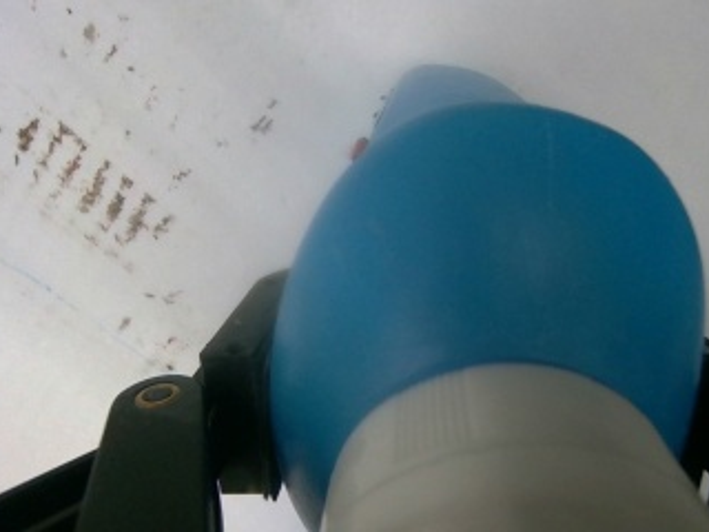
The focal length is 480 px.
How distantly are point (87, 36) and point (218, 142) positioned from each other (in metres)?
0.063

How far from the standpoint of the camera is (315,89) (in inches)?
7.77

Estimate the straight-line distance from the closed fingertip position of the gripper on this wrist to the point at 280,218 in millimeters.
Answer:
123

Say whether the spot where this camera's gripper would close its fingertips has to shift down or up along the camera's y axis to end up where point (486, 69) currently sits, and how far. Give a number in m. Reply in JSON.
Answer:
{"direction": "up", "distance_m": 0.086}

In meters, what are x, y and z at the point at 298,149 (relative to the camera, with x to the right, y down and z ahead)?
(-0.024, -0.050, 0.208)

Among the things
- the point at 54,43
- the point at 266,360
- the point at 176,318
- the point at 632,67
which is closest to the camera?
the point at 266,360

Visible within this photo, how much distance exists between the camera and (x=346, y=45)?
190mm

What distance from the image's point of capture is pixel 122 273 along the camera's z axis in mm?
240

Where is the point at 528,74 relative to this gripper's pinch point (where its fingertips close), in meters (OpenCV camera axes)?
(0.051, -0.084, 0.074)

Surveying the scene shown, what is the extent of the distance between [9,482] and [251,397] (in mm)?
316

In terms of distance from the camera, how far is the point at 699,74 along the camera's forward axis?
0.179 metres

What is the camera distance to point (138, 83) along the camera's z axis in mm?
204

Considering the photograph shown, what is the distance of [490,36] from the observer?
0.182 metres

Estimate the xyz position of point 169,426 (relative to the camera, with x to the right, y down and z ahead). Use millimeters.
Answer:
(-25, 22, 67)

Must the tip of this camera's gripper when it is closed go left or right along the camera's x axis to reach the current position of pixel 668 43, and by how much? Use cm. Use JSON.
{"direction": "right", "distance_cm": 10.3}

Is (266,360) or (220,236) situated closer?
(266,360)

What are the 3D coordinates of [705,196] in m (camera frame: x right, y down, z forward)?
(0.152, -0.030, 0.196)

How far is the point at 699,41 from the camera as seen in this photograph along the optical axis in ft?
0.572

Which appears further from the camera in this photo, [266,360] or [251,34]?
[251,34]

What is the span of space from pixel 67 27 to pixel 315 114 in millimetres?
103

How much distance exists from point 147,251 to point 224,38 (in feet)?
0.339

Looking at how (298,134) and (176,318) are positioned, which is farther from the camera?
(176,318)

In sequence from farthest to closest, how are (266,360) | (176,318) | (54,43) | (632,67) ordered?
(176,318)
(54,43)
(632,67)
(266,360)

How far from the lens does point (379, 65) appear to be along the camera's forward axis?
0.191 meters

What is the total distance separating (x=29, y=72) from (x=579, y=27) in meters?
0.222

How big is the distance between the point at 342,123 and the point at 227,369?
0.146 m

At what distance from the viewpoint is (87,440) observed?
0.939 ft
